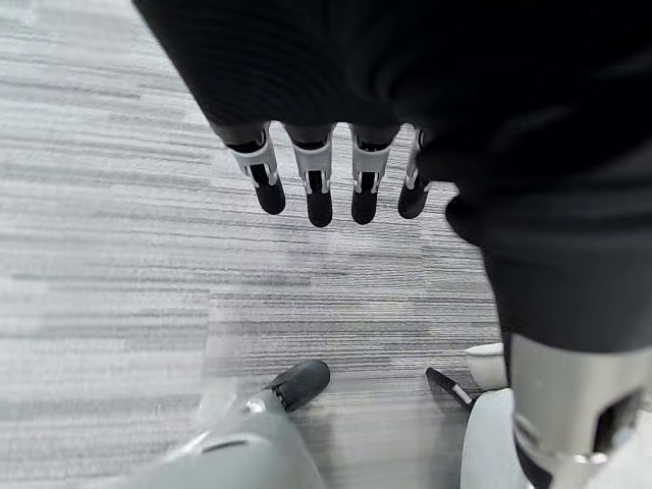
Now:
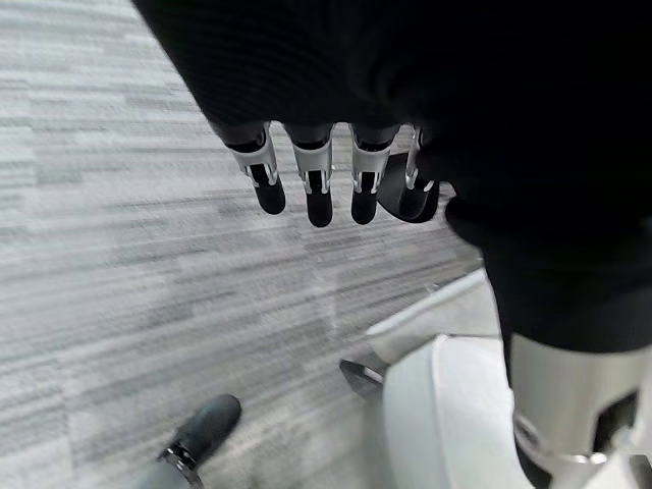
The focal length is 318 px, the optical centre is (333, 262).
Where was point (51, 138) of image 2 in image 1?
hidden
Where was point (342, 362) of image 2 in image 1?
[430, 370]
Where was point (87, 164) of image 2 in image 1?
hidden
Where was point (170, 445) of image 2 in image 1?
[270, 386]
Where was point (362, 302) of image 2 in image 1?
[466, 318]
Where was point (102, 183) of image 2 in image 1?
hidden
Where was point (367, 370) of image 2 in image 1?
[457, 387]
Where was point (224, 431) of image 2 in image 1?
[313, 391]
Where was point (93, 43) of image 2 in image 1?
hidden
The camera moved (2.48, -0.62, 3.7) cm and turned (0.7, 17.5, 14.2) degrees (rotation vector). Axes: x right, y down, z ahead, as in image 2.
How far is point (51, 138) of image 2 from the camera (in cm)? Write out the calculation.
Same point in image 1: hidden, so can't triangulate
Depth by eye ≈ 60.5 cm
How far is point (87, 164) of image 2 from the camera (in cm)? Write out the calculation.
Same point in image 1: hidden, so can't triangulate
Depth by eye ≈ 60.9 cm
